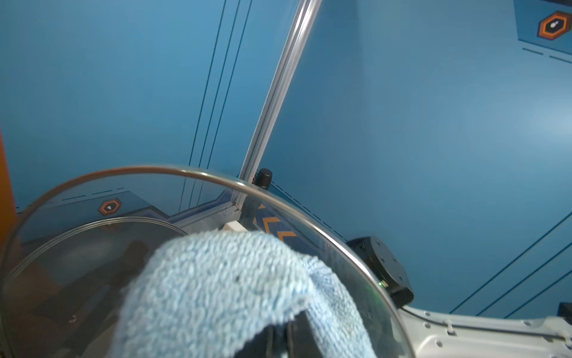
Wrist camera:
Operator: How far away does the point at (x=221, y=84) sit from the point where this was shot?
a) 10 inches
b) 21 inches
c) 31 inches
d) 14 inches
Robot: b
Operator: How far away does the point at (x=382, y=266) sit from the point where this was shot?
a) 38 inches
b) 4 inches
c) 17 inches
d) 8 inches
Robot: d
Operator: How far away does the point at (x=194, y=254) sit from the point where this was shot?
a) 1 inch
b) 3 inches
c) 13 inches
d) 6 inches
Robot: b
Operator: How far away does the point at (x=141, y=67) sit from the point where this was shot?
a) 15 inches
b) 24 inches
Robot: a
